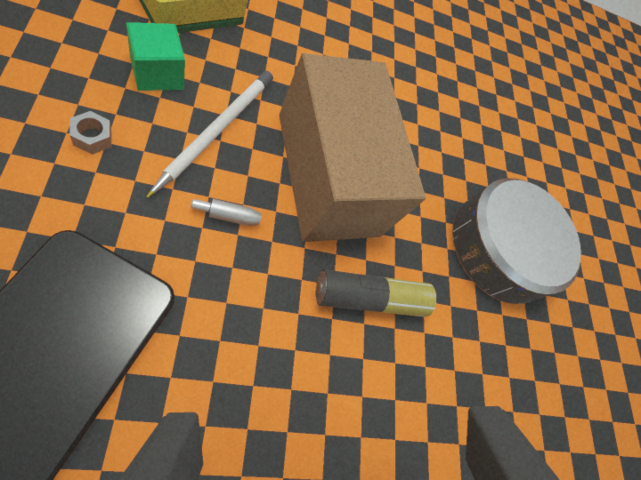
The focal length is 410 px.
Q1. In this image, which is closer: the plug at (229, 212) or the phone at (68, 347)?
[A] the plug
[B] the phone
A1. B

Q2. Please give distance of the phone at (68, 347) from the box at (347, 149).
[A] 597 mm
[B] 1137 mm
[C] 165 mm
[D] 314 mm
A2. C

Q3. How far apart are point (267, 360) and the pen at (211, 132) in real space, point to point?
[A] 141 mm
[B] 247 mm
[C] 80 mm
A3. A

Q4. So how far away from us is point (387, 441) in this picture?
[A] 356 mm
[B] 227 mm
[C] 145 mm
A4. B

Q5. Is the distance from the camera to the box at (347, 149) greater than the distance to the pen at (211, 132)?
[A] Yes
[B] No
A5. B

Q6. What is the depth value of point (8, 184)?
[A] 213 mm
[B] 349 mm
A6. A

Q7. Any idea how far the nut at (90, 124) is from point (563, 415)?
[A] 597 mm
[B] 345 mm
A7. B

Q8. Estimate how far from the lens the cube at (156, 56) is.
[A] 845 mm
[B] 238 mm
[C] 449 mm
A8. B

